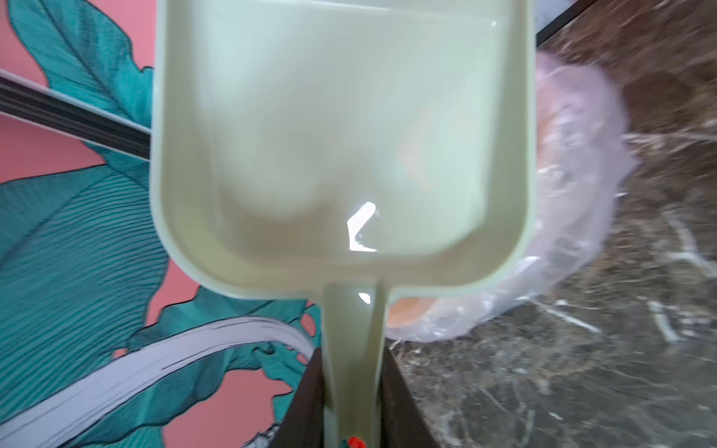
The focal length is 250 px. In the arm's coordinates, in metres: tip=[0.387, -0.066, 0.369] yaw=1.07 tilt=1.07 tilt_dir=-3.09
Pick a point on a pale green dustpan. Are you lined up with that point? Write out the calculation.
Pale green dustpan: pixel (506, 31)
Going straight down, the gripper lands at: (535, 333)
Offset right in the picture ≈ 0.073 m (measured parallel to the ground, though from here the point appears left of the landing spot)
Offset up in the picture ≈ 0.105 m
Picture right, in the arm's axes = (cos(yaw), sin(yaw)) = (cos(1.07), sin(1.07)) = (0.480, 0.877)
Picture up, in the arm's axes = (-sin(yaw), cos(yaw)) = (-0.877, 0.480)
Move = offset right * picture right + offset up * picture up = 0.073 * (0.480, 0.877) + 0.105 * (-0.877, 0.480) = (-0.057, 0.114) m
New position = tip + move = (0.387, -0.066) + (-0.057, 0.114) = (0.330, 0.048) m
Length of the move = sqrt((-0.057)^2 + 0.114^2) = 0.127 m
Lined up (within 0.02 m)? 0.127 >= 0.02, so no
